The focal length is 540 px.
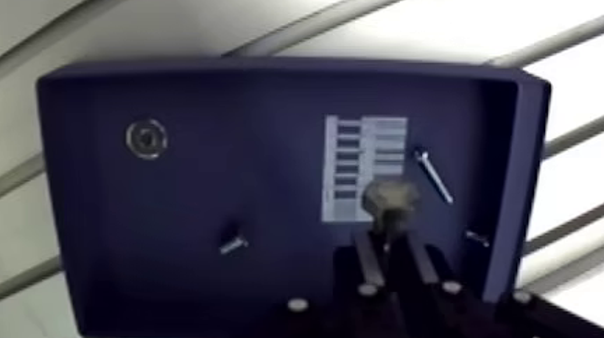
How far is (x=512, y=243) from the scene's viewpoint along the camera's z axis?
0.233 m

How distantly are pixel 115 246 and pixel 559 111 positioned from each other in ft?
0.742

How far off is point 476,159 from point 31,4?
0.214 m

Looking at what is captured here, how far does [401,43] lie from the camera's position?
22.7 centimetres

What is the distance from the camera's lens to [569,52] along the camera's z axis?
0.232 m

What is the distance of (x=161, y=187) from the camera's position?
0.237m

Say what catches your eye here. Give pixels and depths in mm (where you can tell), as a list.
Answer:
- small screw (234,240): 240 mm
- thin pin (434,175): 238 mm
- dark tray (192,102): 225 mm
- white label (365,168)

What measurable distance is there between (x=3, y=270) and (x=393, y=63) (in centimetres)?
22.0

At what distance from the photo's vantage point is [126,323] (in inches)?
9.45

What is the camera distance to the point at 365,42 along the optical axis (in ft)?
0.742

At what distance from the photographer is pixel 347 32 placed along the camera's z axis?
22.4 centimetres

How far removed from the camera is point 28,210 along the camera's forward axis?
9.47 inches

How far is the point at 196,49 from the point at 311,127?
6.0 centimetres

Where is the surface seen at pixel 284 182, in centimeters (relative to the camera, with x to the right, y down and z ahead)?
(-0.8, 0.6, 24.0)

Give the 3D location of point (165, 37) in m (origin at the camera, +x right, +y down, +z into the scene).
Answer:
(-0.057, -0.057, 0.218)

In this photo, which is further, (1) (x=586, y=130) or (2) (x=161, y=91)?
(1) (x=586, y=130)

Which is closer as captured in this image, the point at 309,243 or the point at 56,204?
the point at 56,204

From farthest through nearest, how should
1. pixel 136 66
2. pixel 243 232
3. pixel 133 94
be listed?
pixel 243 232 → pixel 133 94 → pixel 136 66
